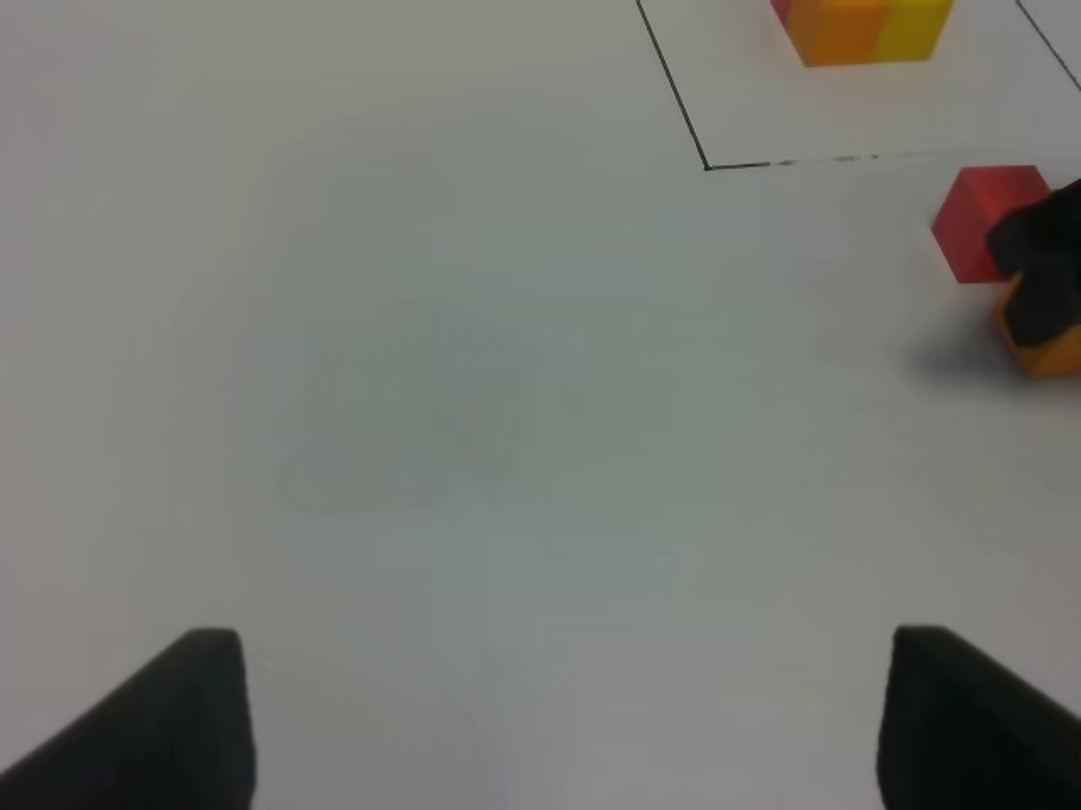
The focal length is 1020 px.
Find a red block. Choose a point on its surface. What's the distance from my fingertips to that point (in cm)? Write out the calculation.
Where the fingertips would meet: at (577, 660), depth ≈ 12.4 cm
Red block: at (985, 193), depth ≈ 48.3 cm
Ahead = object depth − fingertip depth = 48.3 − 12.4 = 35.9 cm
Right of the fingertips ≈ 20.0 cm
Down from the fingertips ≈ -13.2 cm
Distance = √(ahead² + right² + down²) = √(35.9² + 20.0² + (-13.2)²) = 43.2 cm
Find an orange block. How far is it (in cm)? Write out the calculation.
Position in the image: (835, 32)
Opposite edges: (789, 32), (880, 32)
Span in pixels = 880 − 789 = 91 px
Real span ≈ 5.2 cm
Distance = focal length × real span ÷ span in pixels = 1020 × 5.2 ÷ 91 = 58.3 cm
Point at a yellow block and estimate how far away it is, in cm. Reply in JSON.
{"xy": [921, 37], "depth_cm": 59.5}
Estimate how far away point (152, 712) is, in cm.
9.8
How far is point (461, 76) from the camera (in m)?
0.58
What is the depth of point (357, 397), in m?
0.44
